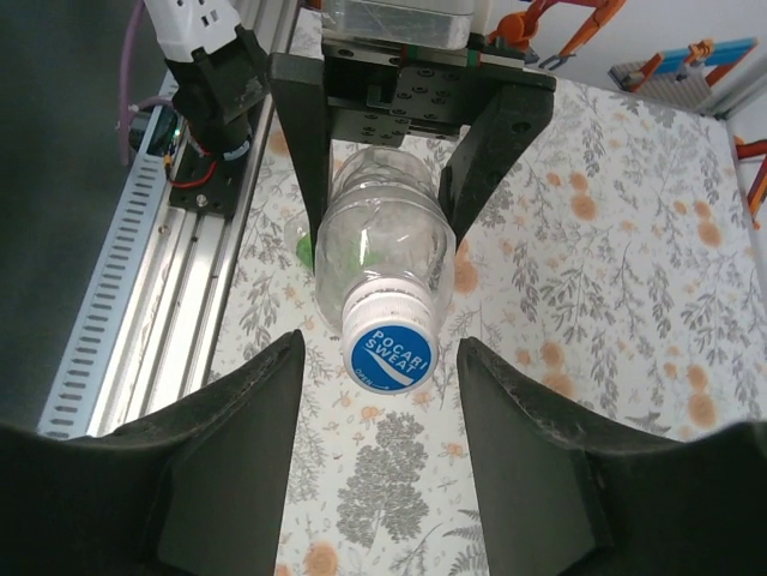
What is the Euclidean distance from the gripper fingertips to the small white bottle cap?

1.1 centimetres

